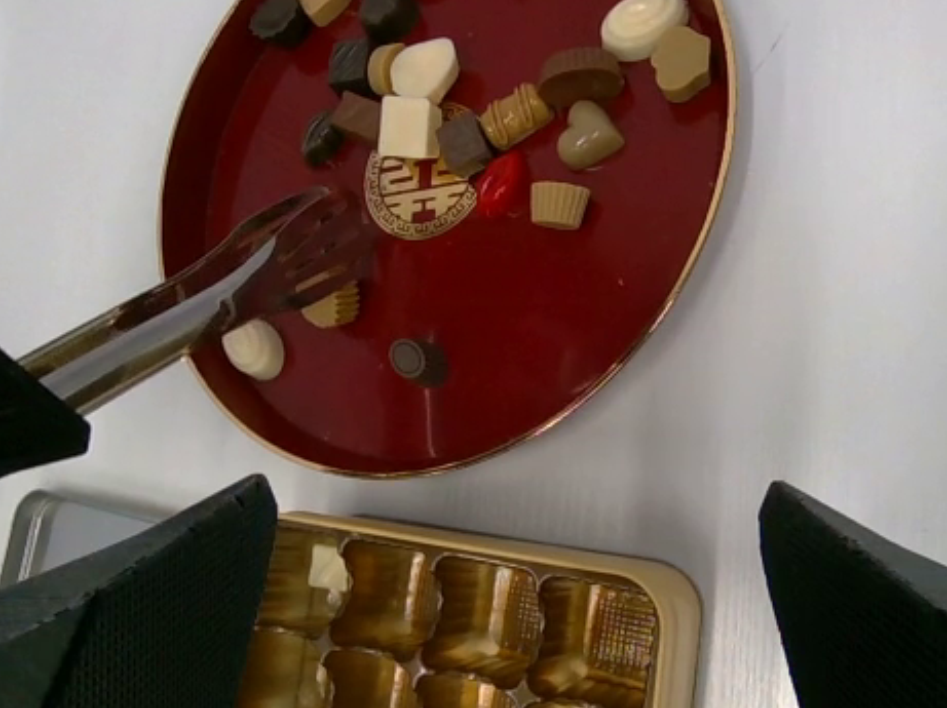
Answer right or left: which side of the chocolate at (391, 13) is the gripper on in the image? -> Right.
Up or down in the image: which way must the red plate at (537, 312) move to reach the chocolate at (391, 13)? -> Up.
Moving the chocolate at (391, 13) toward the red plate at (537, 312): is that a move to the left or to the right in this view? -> Right.
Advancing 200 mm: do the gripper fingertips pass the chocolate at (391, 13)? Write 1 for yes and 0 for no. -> 0
